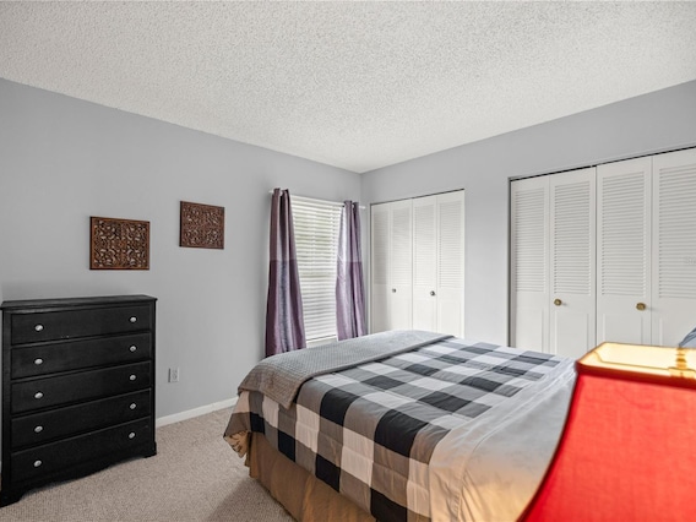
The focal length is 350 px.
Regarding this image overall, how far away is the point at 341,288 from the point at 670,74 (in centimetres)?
349

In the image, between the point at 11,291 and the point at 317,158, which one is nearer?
the point at 11,291

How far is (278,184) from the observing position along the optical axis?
4.00 meters

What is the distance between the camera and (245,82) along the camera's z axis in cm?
253

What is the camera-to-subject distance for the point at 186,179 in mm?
3291

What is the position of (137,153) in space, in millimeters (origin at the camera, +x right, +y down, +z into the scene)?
(-1825, -929, 3006)

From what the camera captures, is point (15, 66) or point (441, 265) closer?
point (15, 66)

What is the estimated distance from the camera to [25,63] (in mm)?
2242

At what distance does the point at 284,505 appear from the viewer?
199cm

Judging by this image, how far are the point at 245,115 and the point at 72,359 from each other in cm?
227

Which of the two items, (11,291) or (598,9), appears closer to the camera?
(598,9)

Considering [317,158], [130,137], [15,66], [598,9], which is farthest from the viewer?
[317,158]

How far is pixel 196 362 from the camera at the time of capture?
331 cm

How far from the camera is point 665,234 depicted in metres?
2.77

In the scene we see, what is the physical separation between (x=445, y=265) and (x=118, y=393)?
10.9ft

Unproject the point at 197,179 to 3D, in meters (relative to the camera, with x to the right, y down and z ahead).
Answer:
(-1.45, -0.79, 3.36)

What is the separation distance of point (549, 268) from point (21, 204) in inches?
171

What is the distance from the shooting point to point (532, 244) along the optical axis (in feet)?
11.4

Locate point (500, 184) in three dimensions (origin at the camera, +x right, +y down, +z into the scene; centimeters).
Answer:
(153, -77, 361)

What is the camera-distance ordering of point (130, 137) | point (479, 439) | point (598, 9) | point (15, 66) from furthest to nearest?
point (130, 137)
point (15, 66)
point (598, 9)
point (479, 439)

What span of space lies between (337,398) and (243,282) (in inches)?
89.3

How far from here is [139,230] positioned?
2.98 m

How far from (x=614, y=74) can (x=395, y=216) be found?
2570 mm
